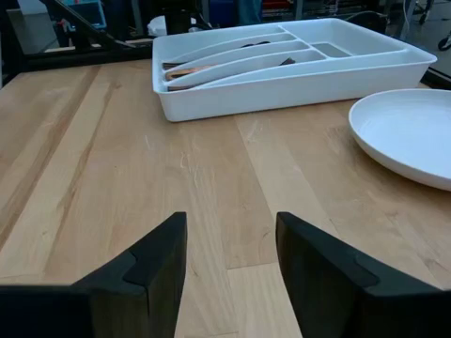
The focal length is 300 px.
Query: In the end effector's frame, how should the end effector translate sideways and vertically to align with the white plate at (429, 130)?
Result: right by 24.4 centimetres; down by 2.2 centimetres
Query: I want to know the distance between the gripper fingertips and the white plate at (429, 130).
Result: 34.2 centimetres
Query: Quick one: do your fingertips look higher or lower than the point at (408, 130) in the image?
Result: lower
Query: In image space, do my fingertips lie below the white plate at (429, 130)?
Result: yes
